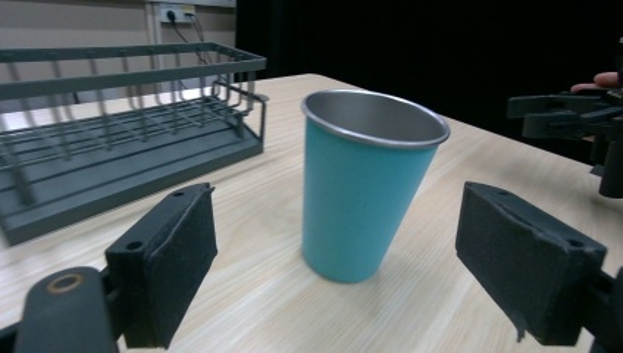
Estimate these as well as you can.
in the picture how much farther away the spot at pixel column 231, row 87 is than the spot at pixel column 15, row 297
The gap is 7.4 inches.
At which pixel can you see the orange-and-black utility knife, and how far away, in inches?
I can't answer that: there isn't an orange-and-black utility knife in the photo.
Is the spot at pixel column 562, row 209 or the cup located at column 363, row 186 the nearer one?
The closer one is the cup located at column 363, row 186.
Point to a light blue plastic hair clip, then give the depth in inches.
I can't find the light blue plastic hair clip in this picture.
